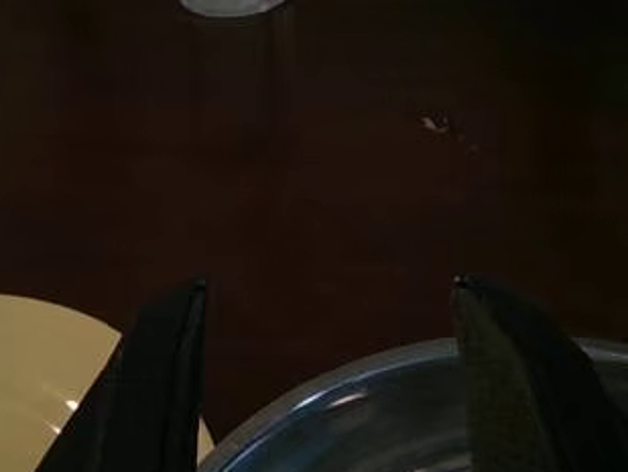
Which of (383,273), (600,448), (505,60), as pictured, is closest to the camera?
(600,448)

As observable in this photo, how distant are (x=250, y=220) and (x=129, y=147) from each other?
8.4 cm

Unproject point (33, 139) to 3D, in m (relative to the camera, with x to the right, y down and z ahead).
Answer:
(-0.136, -0.047, 0.389)

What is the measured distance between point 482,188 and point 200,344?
270 millimetres

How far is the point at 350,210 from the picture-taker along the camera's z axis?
13.28 inches

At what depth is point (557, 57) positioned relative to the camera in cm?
43.4

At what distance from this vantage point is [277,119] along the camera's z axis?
1.299 ft

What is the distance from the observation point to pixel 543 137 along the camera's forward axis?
37.5 centimetres

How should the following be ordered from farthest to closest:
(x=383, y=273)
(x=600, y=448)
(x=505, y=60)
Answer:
(x=505, y=60) > (x=383, y=273) > (x=600, y=448)

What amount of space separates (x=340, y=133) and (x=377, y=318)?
0.121 meters

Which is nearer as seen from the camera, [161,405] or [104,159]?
[161,405]

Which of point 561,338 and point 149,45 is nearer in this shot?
point 561,338

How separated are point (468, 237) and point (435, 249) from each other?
15mm

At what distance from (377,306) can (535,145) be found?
0.125 metres

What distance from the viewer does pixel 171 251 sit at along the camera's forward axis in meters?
0.320

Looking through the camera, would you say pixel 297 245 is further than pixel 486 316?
Yes

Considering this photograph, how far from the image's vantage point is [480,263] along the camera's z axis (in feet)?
1.017

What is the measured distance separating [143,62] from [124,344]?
38.8 cm

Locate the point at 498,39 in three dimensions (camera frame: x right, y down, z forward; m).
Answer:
(0.099, -0.106, 0.453)

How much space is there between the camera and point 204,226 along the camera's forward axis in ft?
1.086

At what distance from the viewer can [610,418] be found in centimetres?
8.1

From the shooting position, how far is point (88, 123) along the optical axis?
399 mm

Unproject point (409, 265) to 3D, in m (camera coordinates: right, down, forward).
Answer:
(0.035, 0.011, 0.311)
